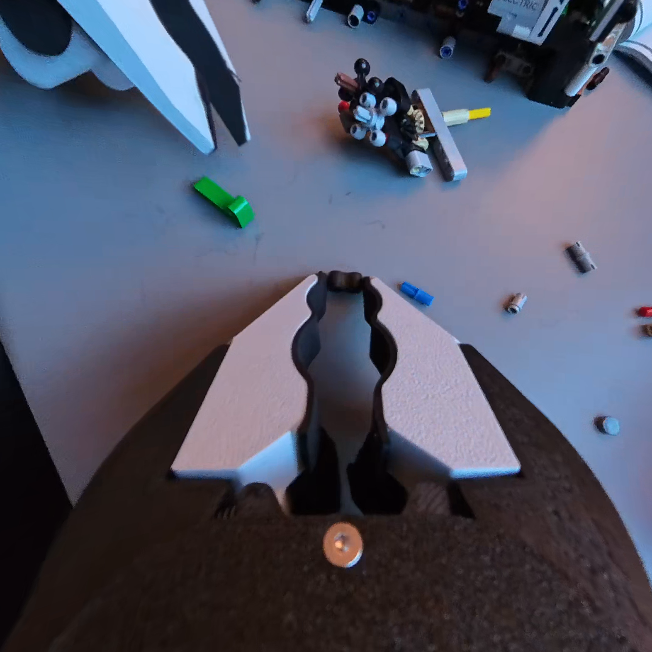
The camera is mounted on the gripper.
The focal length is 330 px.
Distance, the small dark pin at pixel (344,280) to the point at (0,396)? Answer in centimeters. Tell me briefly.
approx 14.3 centimeters

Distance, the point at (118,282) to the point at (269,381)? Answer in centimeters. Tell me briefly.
approx 10.8 centimeters

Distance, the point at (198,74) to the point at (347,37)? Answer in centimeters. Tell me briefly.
approx 11.8 centimeters

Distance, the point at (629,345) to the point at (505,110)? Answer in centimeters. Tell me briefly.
approx 14.1 centimeters

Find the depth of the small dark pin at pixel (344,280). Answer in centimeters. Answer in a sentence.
The small dark pin at pixel (344,280) sits about 14.8 centimeters away.

